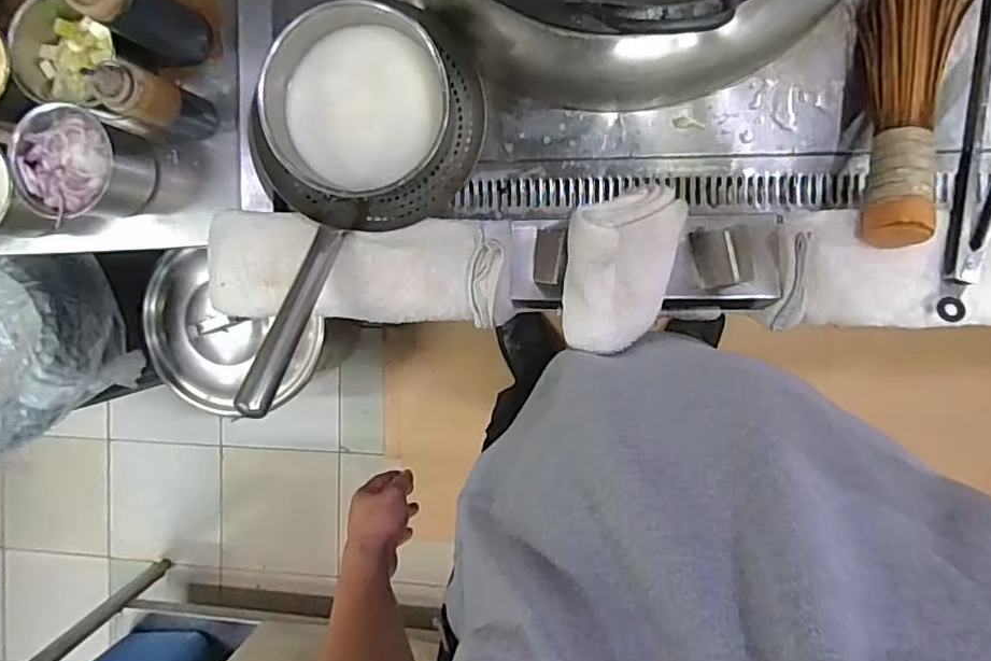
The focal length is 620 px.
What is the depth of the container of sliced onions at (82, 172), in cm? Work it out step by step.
Edges: (9, 164), (157, 164)
True span ≈ 16.2 cm
Span in pixels = 157 - 9 = 148 px
Distance = focal length * true span / span in pixels = 620 * 16.2 / 148 = 67.9 cm
